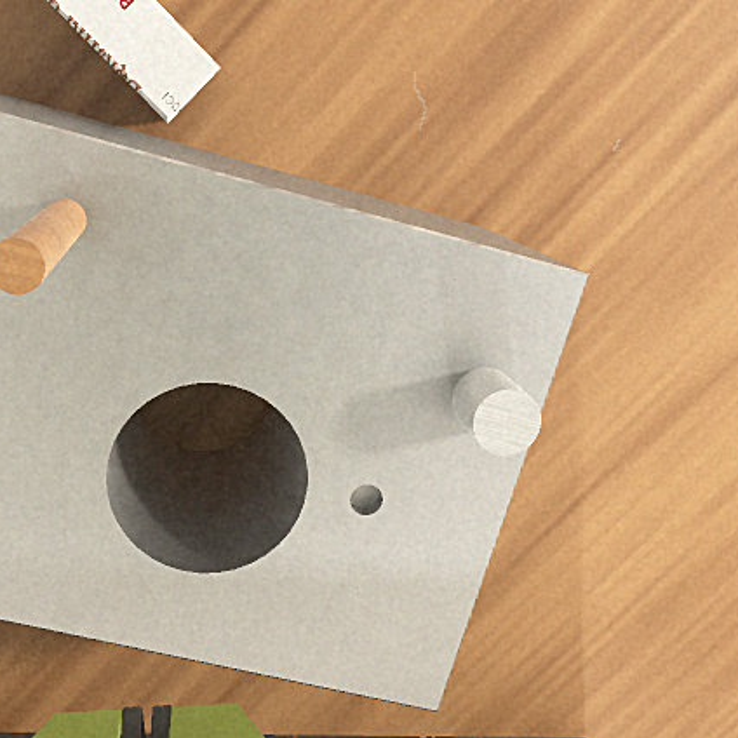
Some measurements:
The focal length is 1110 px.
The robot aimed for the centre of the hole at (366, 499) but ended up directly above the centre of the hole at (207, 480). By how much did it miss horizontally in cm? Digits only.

3.0

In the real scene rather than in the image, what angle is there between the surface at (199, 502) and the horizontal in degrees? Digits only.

90

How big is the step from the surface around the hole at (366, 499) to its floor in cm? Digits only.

0.4

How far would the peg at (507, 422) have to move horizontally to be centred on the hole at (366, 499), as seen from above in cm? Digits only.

2.8

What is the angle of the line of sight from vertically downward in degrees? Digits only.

16

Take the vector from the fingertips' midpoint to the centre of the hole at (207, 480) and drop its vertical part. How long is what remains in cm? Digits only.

0.7

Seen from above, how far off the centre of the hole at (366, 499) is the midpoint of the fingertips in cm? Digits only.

3.7

